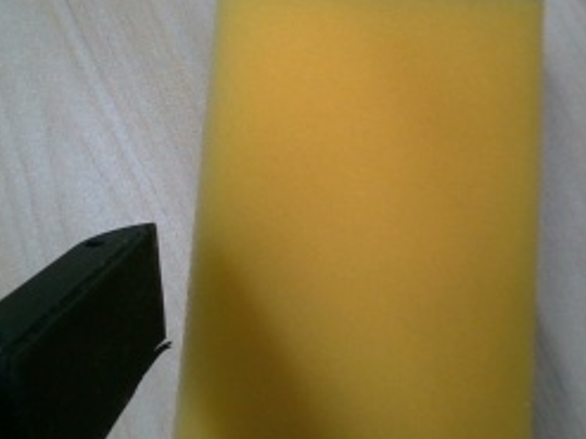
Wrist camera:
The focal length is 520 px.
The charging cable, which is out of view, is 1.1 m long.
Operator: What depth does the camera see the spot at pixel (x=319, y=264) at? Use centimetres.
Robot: 10.3 cm
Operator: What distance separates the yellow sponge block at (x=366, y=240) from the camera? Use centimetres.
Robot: 10.2 cm
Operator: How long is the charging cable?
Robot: The charging cable is 1.1 m long.
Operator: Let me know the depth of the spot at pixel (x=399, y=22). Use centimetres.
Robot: 10.4 cm
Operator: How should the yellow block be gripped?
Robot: Grip it gently by its two long sides, in case it is soft and squashes.
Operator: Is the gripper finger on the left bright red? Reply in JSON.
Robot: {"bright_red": false, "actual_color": "black"}
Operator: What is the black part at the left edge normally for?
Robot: Gripping and holding objects
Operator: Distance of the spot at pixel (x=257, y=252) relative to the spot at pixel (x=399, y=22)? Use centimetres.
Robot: 5.5 cm
